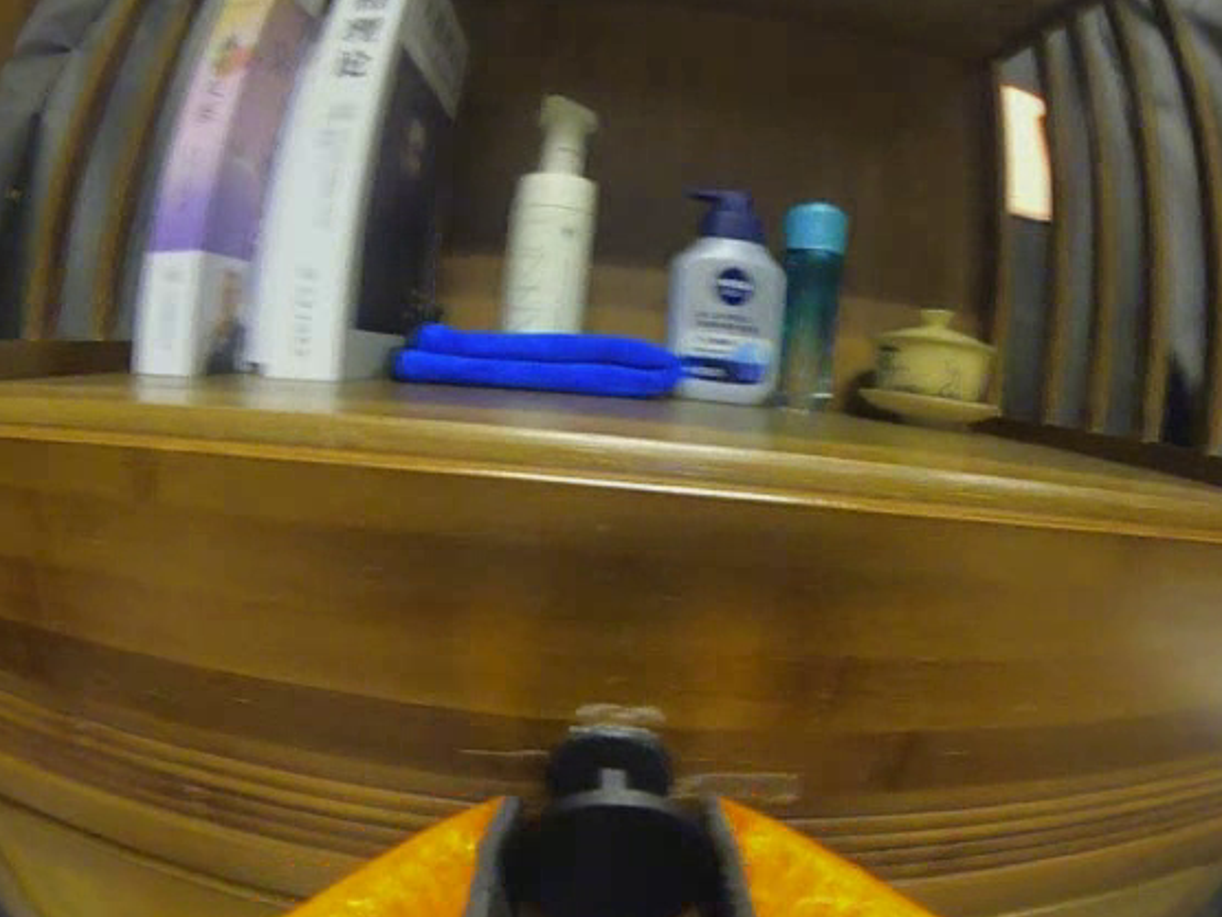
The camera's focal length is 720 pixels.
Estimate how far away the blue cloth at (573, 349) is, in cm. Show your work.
True span ≈ 12.1 cm
Edge pixels: (414, 336), (673, 358)
Span in the image = √((673 − 414)² + (358 − 336)²) = 260 px
Depth = focal length × true span ÷ span in the image = 720 × 12.1 ÷ 260 = 33.5 cm
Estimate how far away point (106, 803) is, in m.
0.148
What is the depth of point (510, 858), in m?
0.120
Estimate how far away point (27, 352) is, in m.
0.223
